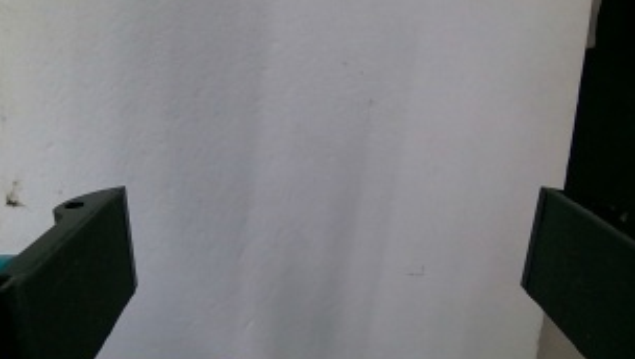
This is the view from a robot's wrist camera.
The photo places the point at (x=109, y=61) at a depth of 20 centimeters.
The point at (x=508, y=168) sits 21 centimeters from the camera.
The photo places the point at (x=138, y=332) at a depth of 22 centimeters.
